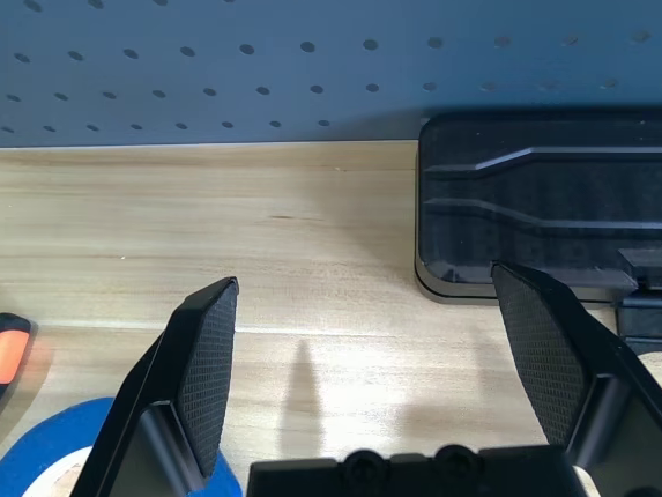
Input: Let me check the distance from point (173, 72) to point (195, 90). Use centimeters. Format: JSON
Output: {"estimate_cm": 1.7}
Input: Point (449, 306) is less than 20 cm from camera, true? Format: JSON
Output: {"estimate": false}
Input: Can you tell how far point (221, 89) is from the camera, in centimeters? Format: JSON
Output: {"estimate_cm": 26.9}
